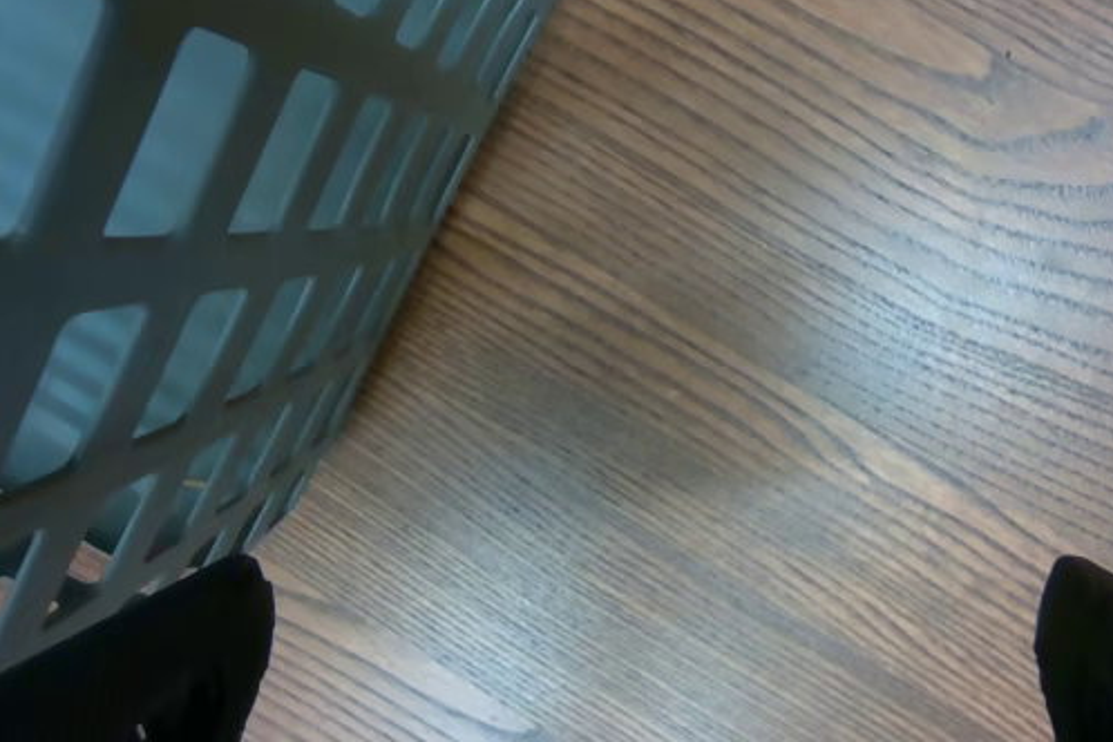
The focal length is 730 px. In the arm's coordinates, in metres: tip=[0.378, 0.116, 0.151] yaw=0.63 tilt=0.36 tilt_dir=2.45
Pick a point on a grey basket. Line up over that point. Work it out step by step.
Grey basket: pixel (251, 246)
Going straight down, the gripper lands at: (683, 390)
Offset right in the picture ≈ -0.064 m
Offset up in the picture ≈ 0.046 m
Picture right, in the arm's axes = (cos(yaw), sin(yaw)) = (cos(0.63), sin(0.63)) = (0.808, 0.589)
Picture up, in the arm's axes = (-sin(yaw), cos(yaw)) = (-0.589, 0.808)
Move = offset right × picture right + offset up × picture up = -0.064 × (0.808, 0.589) + 0.046 × (-0.589, 0.808) = (-0.079, -0.001) m
Target = tip + move = (0.378, 0.116) + (-0.079, -0.001) = (0.299, 0.115) m
Distance to move = √((-0.079)² + (-0.001)²) = 0.079 m
Lined up to begin with (within 0.02 m)? 0.079 ≥ 0.02, so no
